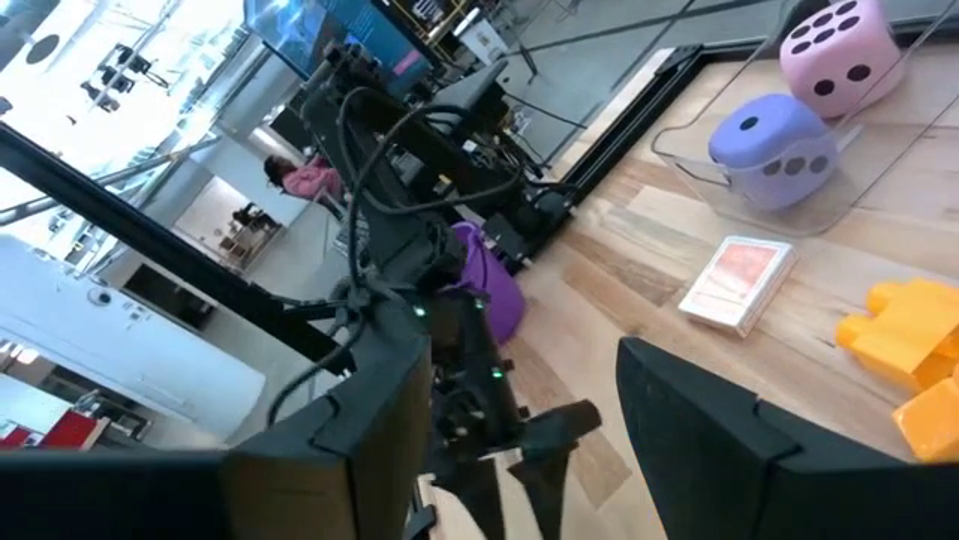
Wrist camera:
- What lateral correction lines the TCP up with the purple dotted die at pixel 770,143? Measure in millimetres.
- 245 millimeters right
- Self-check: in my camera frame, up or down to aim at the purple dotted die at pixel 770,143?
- Up
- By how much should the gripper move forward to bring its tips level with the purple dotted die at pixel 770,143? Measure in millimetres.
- 346 millimeters
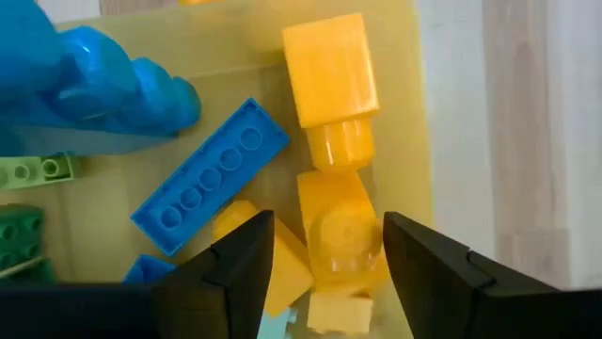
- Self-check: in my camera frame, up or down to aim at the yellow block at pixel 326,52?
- Up
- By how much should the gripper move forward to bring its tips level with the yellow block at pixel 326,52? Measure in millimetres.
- 28 millimeters
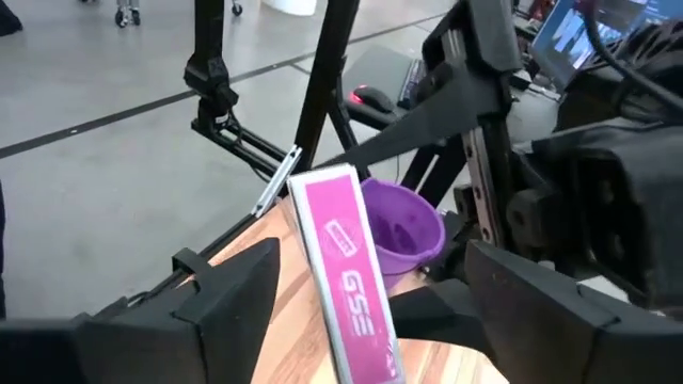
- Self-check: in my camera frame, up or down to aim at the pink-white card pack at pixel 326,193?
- Up
